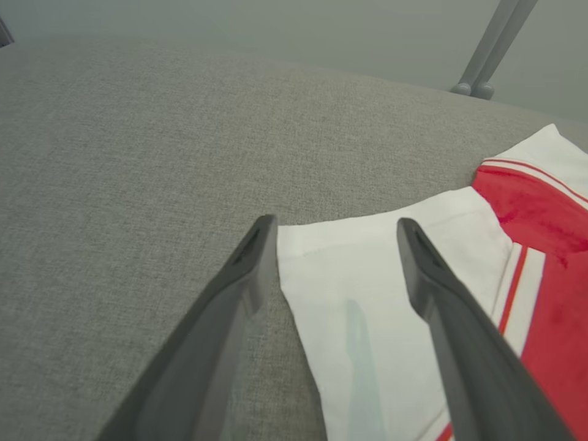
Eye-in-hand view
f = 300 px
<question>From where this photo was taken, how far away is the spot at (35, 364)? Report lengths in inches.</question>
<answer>~5.1 inches.</answer>
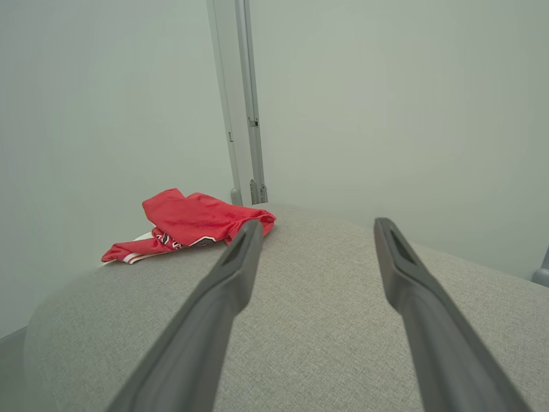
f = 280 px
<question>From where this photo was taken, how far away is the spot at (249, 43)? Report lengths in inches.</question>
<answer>~38.0 inches.</answer>
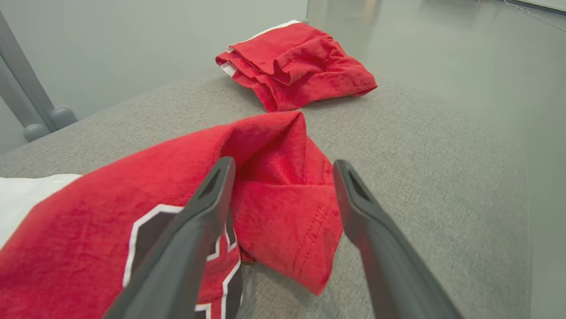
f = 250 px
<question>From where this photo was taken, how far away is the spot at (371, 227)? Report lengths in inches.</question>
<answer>~2.9 inches.</answer>
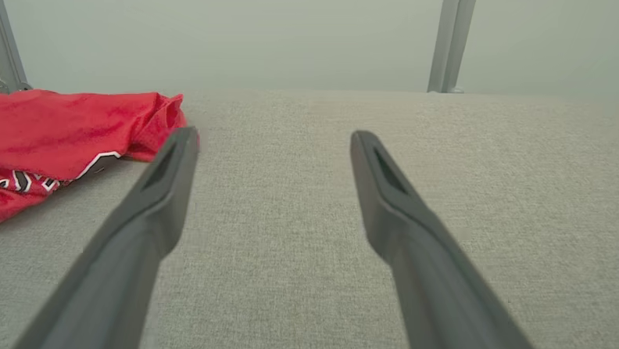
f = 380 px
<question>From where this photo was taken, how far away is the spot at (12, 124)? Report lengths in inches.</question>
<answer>~11.2 inches.</answer>
